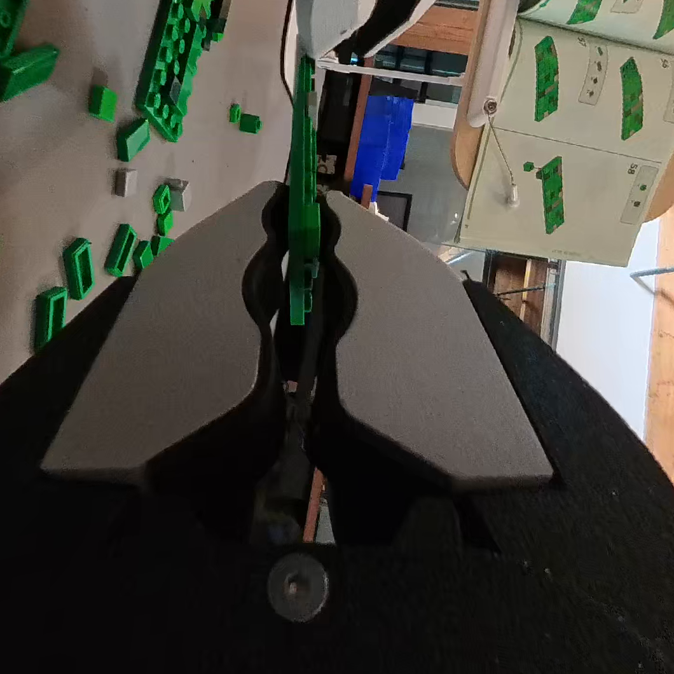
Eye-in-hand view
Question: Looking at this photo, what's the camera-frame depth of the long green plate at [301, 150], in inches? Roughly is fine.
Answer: 5 in

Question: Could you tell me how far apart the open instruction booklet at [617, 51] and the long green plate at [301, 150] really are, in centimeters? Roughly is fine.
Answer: 43 cm

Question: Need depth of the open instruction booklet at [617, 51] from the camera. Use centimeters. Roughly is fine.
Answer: 41 cm

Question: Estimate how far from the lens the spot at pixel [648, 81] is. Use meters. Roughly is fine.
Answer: 0.42 m

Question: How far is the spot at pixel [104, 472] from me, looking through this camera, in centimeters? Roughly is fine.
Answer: 7 cm

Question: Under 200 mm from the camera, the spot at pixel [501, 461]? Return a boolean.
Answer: true

